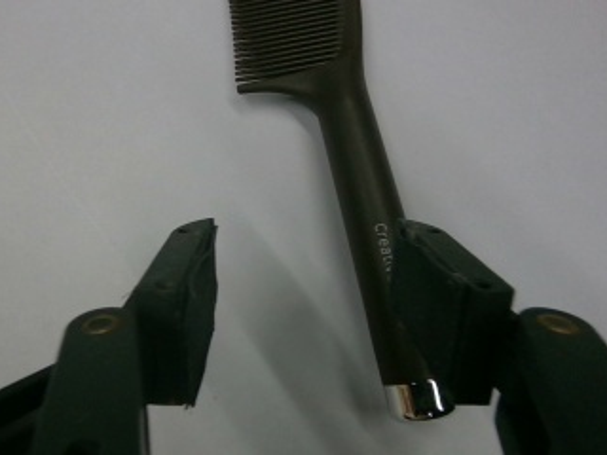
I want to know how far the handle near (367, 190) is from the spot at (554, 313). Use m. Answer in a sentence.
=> Between the handle near (367, 190) and the spot at (554, 313), the distance is 0.063 m.
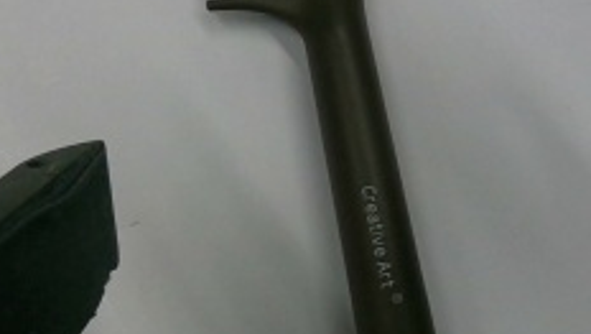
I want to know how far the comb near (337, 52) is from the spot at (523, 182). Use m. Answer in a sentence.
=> Between the comb near (337, 52) and the spot at (523, 182), the distance is 0.068 m.
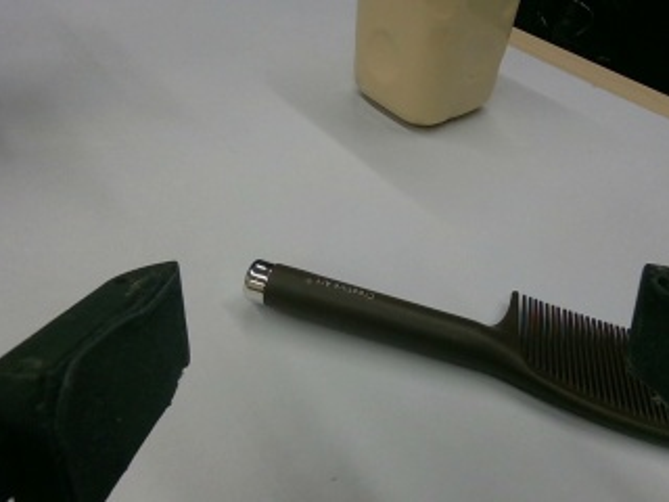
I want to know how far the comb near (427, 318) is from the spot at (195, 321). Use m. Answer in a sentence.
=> Between the comb near (427, 318) and the spot at (195, 321), the distance is 0.097 m.
